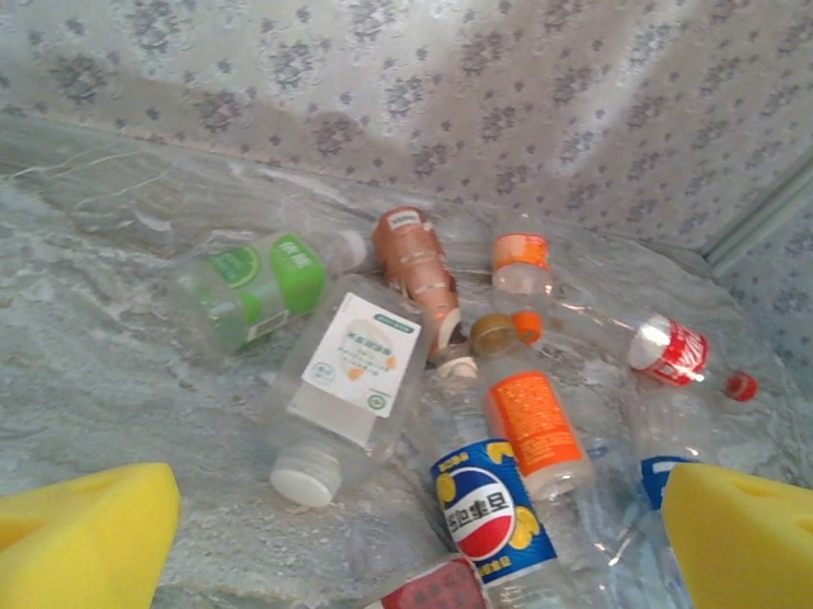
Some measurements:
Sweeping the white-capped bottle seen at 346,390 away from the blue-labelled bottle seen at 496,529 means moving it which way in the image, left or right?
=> left
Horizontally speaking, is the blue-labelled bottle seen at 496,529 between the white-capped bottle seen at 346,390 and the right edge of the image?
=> yes
